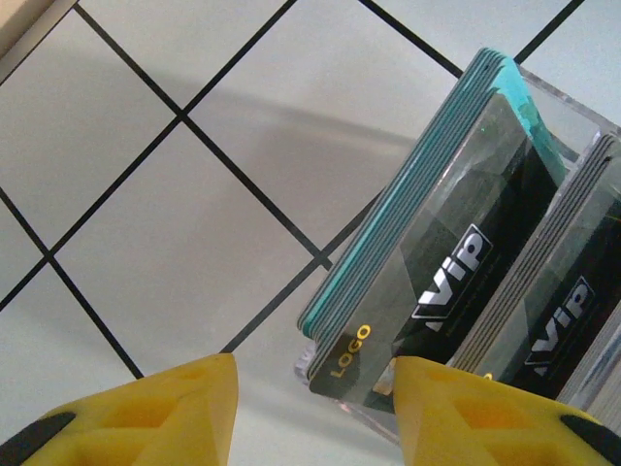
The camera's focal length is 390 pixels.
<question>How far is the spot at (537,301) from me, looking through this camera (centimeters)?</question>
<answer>The spot at (537,301) sits about 9.5 centimeters away.</answer>
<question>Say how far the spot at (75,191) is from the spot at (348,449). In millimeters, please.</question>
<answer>The distance is about 181 millimeters.</answer>
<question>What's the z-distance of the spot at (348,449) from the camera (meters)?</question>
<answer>About 0.157 meters from the camera.</answer>
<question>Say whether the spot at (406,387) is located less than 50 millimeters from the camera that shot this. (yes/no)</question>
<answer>no</answer>
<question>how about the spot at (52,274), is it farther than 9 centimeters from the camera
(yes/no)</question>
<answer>yes</answer>
